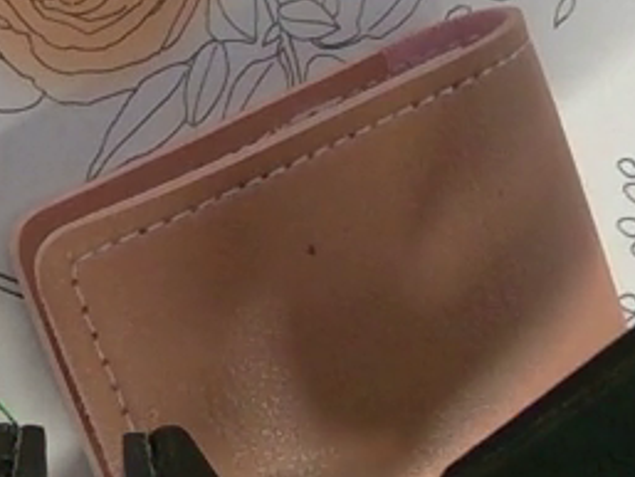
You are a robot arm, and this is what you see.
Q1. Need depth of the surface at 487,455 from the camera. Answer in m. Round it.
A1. 0.12 m

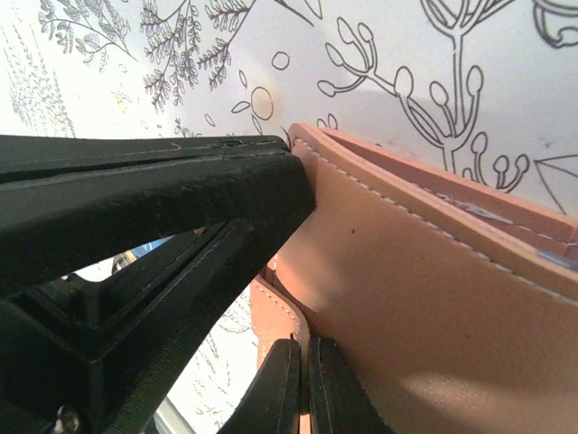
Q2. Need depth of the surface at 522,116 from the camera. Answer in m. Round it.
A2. 0.06 m

